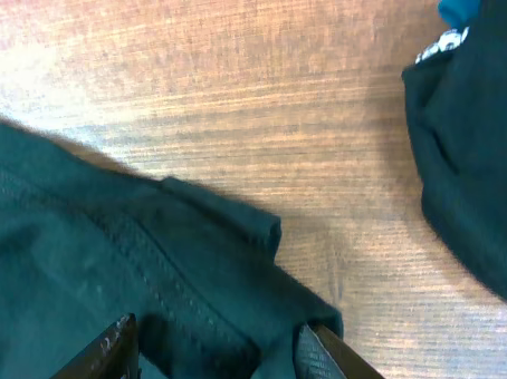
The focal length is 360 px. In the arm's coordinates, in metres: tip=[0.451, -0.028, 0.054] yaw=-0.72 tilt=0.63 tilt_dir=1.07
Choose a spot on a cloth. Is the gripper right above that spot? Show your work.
Cloth: pixel (32, 244)
Where the gripper would land: (234, 321)
Error right in the image: about -0.102 m
Error up in the image: about 0.027 m
Image right, in the arm's axes = (cos(yaw), sin(yaw)) = (cos(-0.72), sin(-0.72)) = (0.752, -0.659)
Image up, in the arm's axes = (-sin(yaw), cos(yaw)) = (0.659, 0.752)
Move = error right * image right + error up * image up = -0.102 * (0.752, -0.659) + 0.027 * (0.659, 0.752) = (-0.059, 0.088) m
Target = tip + move = (0.451, -0.028) + (-0.059, 0.088) = (0.392, 0.060) m
Length of the move = sqrt((-0.059)^2 + 0.088^2) = 0.106 m
Lined up (within 0.02 m)? 0.106 >= 0.02, so no
